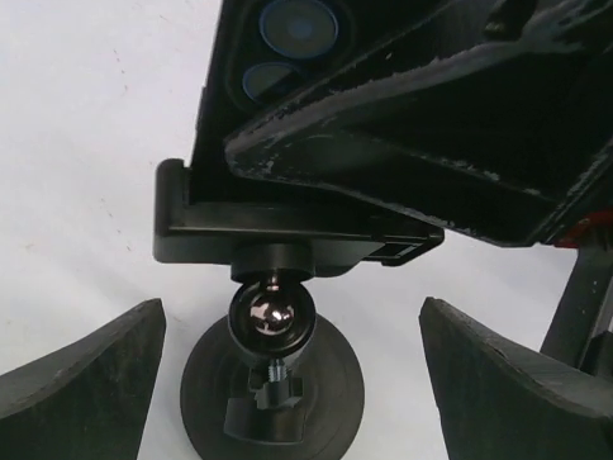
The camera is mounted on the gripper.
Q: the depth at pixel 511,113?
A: Approximately 10 cm
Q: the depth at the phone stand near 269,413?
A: Approximately 17 cm
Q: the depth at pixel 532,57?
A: Approximately 9 cm
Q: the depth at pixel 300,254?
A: Approximately 16 cm
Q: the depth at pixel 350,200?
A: Approximately 16 cm
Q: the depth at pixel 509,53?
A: Approximately 8 cm
